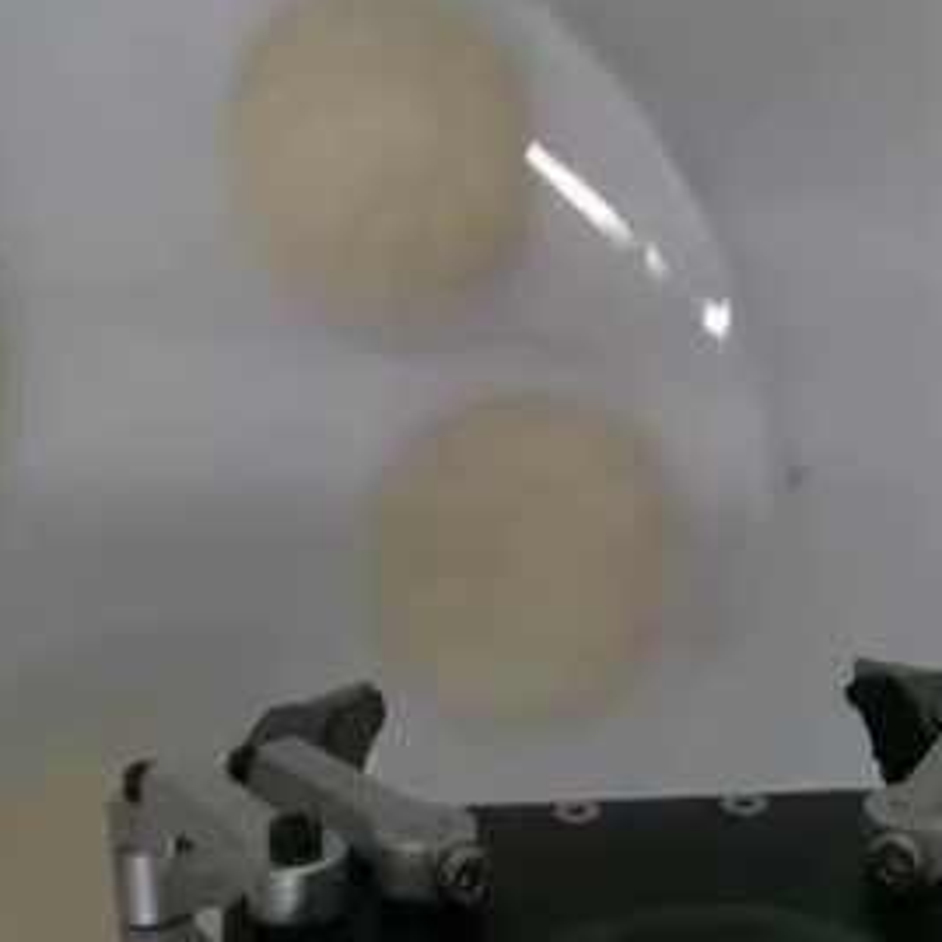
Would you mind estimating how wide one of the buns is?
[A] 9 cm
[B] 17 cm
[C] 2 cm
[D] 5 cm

A

